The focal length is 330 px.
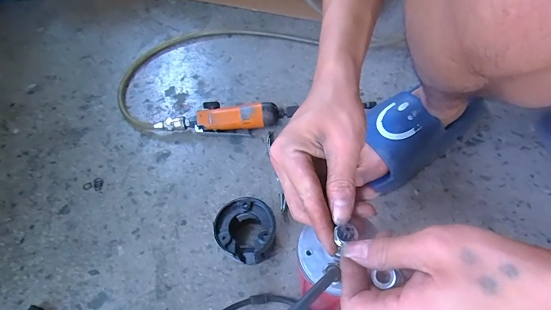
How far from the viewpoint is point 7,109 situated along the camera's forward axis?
638 mm

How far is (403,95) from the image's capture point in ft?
1.610

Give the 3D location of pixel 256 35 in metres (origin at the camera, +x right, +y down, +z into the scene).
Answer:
(-0.040, -0.251, 0.702)

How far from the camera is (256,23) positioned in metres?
0.719

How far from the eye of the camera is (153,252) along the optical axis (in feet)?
1.541

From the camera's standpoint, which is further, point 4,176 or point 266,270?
point 4,176

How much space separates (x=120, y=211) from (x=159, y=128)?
0.147 meters

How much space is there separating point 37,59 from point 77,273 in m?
0.504

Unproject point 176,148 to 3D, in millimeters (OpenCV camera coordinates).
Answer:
(-165, -11, 560)

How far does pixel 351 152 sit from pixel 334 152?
13 mm

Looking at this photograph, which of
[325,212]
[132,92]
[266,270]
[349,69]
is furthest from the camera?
[132,92]

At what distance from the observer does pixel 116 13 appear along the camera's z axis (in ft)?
2.578

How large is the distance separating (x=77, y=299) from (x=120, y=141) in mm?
254

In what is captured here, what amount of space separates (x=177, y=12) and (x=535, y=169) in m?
0.762

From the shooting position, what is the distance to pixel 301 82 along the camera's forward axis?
24.38 inches

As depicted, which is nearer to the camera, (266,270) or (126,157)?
(266,270)

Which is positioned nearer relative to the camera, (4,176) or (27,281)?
(27,281)

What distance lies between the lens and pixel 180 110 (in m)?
0.605

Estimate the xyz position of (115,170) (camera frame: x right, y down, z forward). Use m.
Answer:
(-0.262, 0.026, 0.550)

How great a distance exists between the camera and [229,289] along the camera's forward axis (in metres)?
0.436

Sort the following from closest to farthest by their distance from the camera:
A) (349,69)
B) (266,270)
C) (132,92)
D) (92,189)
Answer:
(349,69)
(266,270)
(92,189)
(132,92)

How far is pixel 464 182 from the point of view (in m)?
0.495

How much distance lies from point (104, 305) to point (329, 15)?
1.470 ft
